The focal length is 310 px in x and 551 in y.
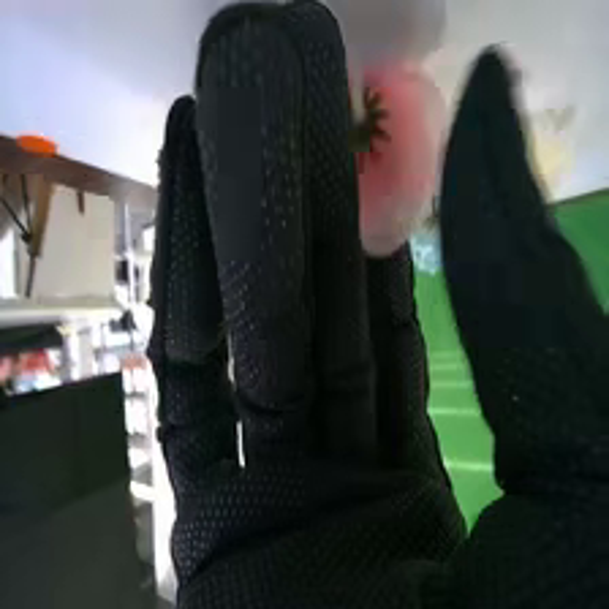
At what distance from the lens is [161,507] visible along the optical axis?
3.59 m

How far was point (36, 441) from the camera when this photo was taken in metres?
0.65

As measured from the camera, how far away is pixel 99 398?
723 millimetres

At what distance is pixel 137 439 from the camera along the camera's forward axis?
424.1 centimetres

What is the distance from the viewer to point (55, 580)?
652mm

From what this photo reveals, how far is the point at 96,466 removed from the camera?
2.317 ft

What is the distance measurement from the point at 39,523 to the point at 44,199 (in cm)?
44.5

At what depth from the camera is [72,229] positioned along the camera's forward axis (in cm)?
175.3

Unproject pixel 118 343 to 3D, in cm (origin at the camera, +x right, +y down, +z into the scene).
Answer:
(-267.9, 32.9, 431.8)

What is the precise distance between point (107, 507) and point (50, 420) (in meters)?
0.16

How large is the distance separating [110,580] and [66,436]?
21.5cm

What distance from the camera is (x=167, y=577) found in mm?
3529

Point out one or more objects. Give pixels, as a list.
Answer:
- pink flower [406,142]

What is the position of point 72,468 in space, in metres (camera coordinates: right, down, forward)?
(-0.525, 0.209, 0.678)

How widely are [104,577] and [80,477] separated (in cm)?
14.5
